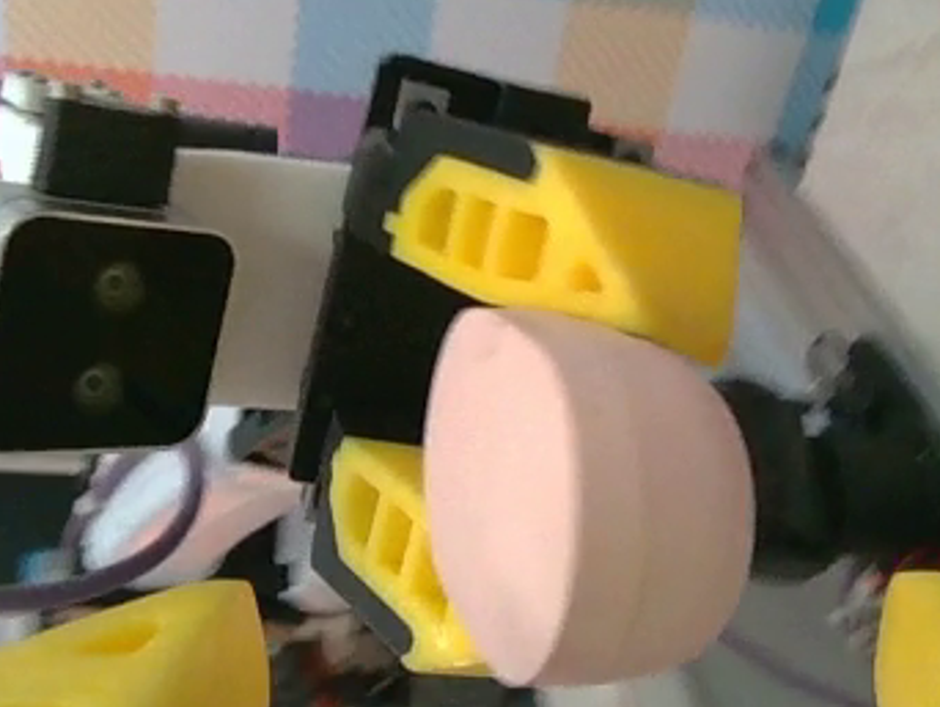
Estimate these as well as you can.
fingertip plane to the round pale pink charging case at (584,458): 0.021m
side shift to align with the round pale pink charging case: 0.002m to the right
